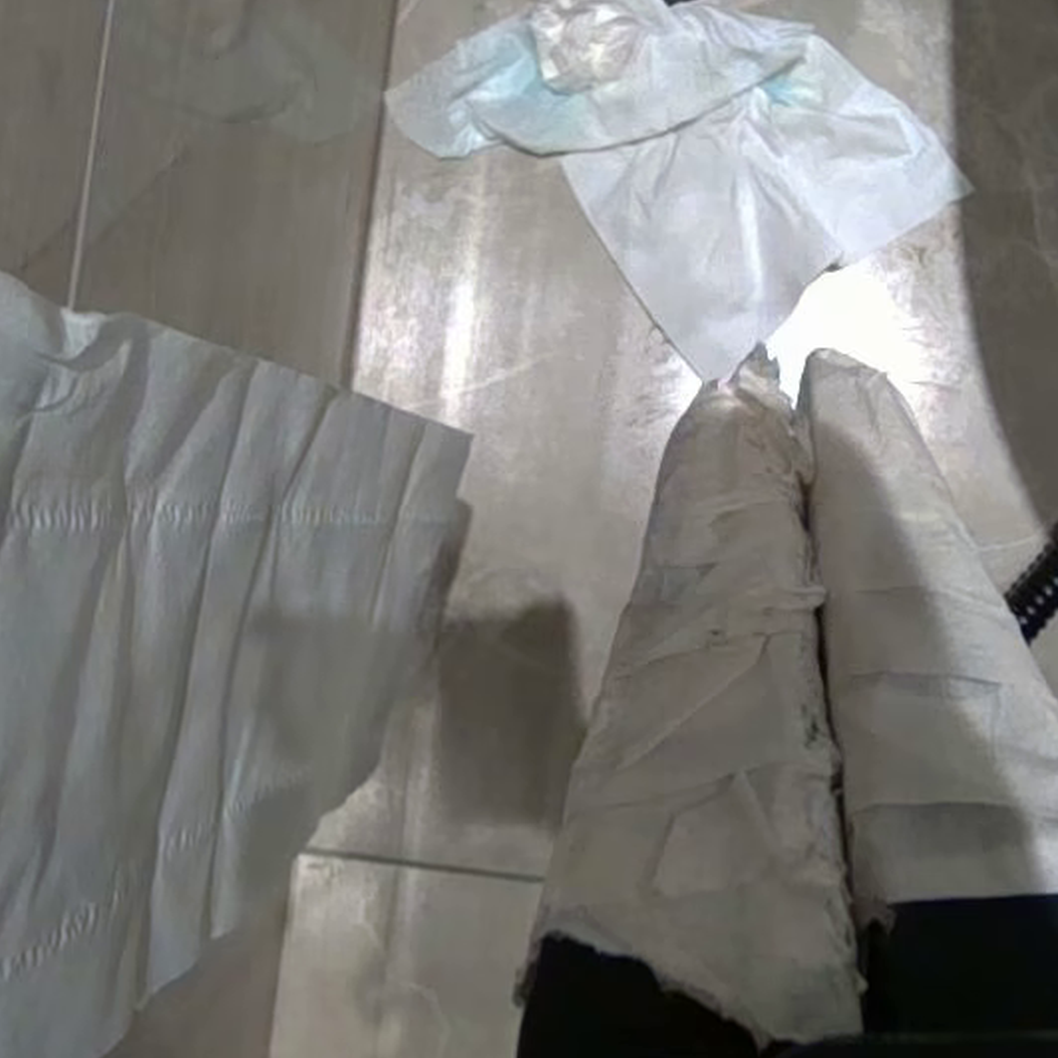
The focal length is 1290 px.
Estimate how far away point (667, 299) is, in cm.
63.0
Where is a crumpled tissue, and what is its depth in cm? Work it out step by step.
Position in the image: (687, 140)
Edges: (519, 11), (837, 266)
Size in the image = √((837 − 519)² + (266 − 11)²) = 408 px
Physical size ≈ 19.7 cm
Distance from the camera = focal length × physical size / size in the image = 1290 × 19.7 / 408 = 62.3 cm
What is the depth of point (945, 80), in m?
0.640
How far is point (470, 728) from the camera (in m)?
0.613
